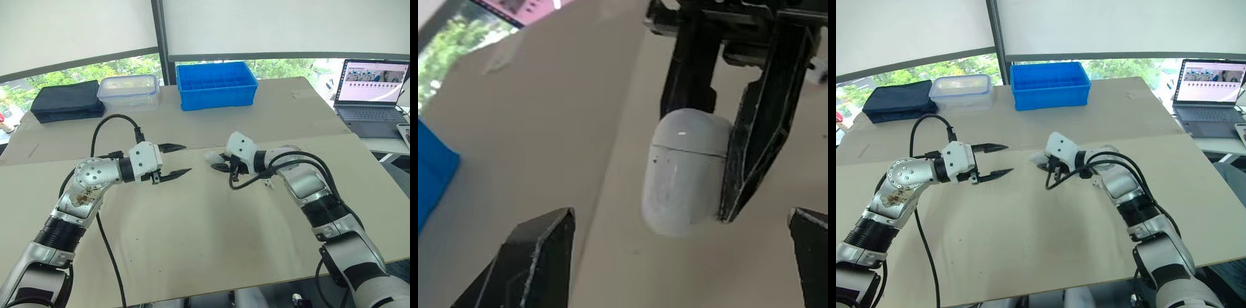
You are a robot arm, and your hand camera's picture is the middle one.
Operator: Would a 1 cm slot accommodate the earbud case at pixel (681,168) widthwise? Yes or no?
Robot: No.
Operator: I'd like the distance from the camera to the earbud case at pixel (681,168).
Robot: Estimated at 0.187 m.
